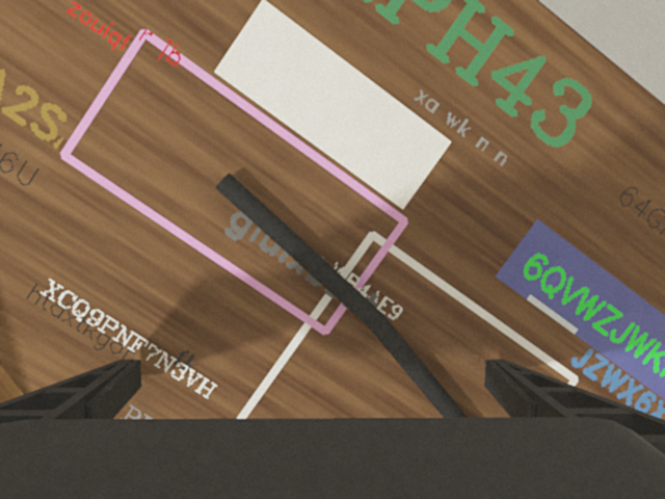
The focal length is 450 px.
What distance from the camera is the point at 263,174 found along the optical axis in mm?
142

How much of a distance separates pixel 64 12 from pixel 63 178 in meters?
0.049

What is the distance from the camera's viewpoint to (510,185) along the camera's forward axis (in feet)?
0.480

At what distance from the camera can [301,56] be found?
138mm

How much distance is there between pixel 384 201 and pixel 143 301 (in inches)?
3.31

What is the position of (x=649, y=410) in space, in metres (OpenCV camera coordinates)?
(0.112, 0.057, 0.158)

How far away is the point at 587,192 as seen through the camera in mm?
148

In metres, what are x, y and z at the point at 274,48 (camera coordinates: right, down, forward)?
(-0.018, -0.062, 0.138)

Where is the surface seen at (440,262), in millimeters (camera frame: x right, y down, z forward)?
(35, 4, 148)

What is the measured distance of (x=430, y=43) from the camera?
0.459 feet

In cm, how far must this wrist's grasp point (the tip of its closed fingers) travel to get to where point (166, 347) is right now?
4.9

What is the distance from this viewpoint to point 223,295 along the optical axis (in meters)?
0.145

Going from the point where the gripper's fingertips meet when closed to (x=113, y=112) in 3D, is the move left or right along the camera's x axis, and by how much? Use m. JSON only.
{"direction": "left", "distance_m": 0.061}

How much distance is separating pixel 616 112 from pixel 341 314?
11.1cm

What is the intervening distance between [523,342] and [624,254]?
1.78 inches

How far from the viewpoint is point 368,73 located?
0.140 meters

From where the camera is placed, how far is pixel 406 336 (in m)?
0.150

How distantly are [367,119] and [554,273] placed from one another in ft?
0.266

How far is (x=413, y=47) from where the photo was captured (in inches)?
5.51

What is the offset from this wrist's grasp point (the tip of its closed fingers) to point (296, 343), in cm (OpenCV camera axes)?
(-0.6, -0.8, 0.5)

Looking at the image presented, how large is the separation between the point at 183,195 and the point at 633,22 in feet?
3.972
